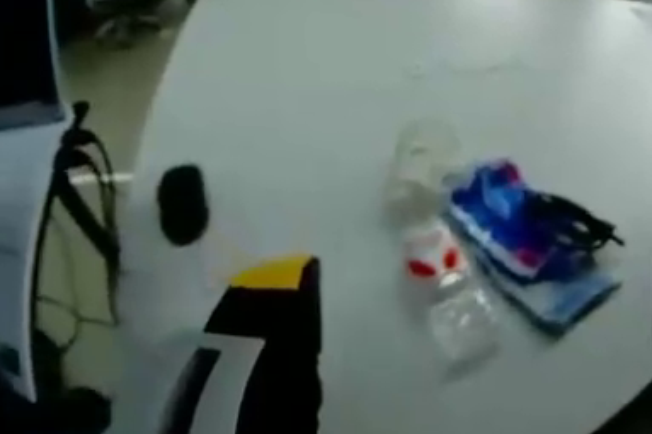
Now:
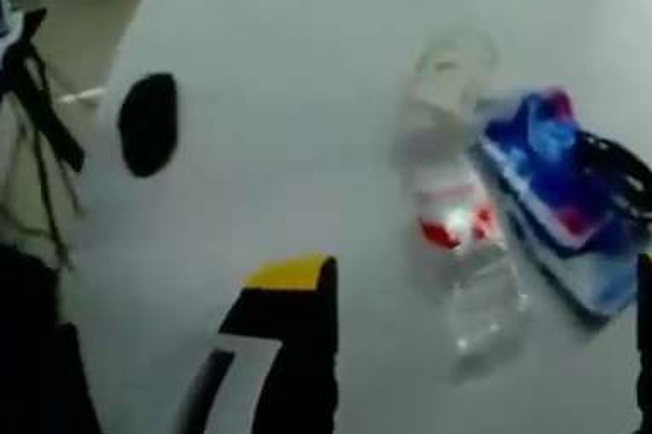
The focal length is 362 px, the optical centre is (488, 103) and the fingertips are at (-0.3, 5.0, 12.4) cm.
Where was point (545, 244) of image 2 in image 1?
[506, 276]
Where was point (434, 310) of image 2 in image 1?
[424, 328]
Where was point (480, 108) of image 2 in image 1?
[446, 180]
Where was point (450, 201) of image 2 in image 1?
[427, 245]
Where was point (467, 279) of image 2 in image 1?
[447, 304]
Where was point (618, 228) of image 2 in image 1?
[566, 259]
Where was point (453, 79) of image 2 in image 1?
[424, 160]
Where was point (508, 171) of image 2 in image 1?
[472, 227]
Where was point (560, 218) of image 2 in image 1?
[517, 256]
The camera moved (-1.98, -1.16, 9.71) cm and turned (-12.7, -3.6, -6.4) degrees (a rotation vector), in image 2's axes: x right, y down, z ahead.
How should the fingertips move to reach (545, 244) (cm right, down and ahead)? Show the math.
Same point in image 1: (506, 276)
Lens distortion: too large to triangulate
Estimated depth ~ 26.2 cm
Right of the camera ~ 4.4 cm
Down from the camera ~ 10.8 cm
From the fingertips = (right, down, depth) - fingertips = (4.4, 10.8, 26.2) - (-0.3, 5.0, 12.4) = (4.7, 5.8, 13.8) cm
If I closed now, would that point be between the fingertips? no
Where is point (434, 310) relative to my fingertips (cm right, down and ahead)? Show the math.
Same point in image 1: (424, 328)
Lens distortion: too large to triangulate
Estimated depth ~ 21.5 cm
Right of the camera ~ -3.6 cm
Down from the camera ~ 14.0 cm
From the fingertips = (right, down, depth) - fingertips = (-3.6, 14.0, 21.5) - (-0.3, 5.0, 12.4) = (-3.3, 9.0, 9.1) cm
If I closed now, would that point be between the fingertips? no
